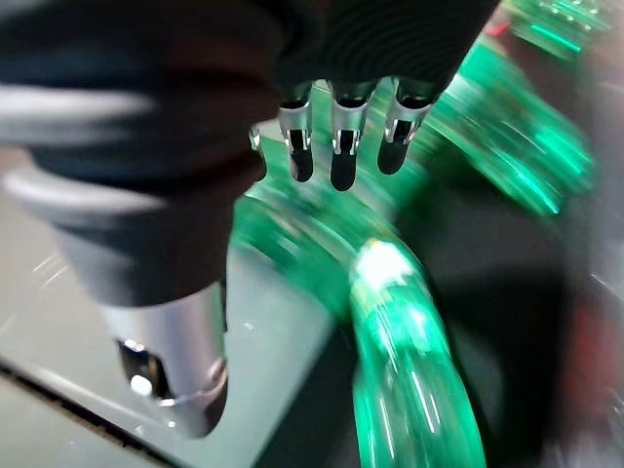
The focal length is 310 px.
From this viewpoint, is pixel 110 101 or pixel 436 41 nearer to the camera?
pixel 110 101

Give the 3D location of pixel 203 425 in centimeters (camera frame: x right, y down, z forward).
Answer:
(-2.5, 4.7, 8.3)

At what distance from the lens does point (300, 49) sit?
0.061 m

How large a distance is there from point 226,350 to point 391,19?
322mm

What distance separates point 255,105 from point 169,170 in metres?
0.019

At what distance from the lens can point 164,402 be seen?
7.5 cm

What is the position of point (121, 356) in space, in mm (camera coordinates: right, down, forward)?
(-41, 25, 72)

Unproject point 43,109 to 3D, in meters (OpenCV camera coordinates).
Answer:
(-0.035, -0.019, 0.042)

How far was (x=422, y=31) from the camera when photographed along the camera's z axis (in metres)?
0.068

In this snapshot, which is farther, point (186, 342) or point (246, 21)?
point (186, 342)

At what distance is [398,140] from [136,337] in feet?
0.490

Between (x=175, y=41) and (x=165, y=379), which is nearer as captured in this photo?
(x=175, y=41)

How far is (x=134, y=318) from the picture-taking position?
0.214ft

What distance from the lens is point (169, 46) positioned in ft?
0.132

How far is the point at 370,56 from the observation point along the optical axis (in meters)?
0.071

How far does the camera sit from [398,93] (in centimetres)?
13.1

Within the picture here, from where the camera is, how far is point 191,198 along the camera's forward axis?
0.054 meters

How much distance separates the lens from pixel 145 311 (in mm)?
65

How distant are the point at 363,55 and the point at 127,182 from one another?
0.188 feet

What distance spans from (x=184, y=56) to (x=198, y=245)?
0.033 metres
